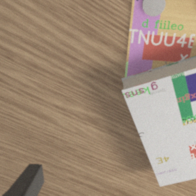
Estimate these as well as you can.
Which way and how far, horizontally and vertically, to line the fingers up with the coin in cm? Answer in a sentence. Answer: Depth aside, aligning with the coin needs a move of 1.5 cm to the right and 7.6 cm up.
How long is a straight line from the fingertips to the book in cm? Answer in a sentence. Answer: Distance from the claw tips to the book is estimated at 17.0 cm.
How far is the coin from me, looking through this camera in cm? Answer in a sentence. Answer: Looking through the camera, the coin is about 22.1 cm away.
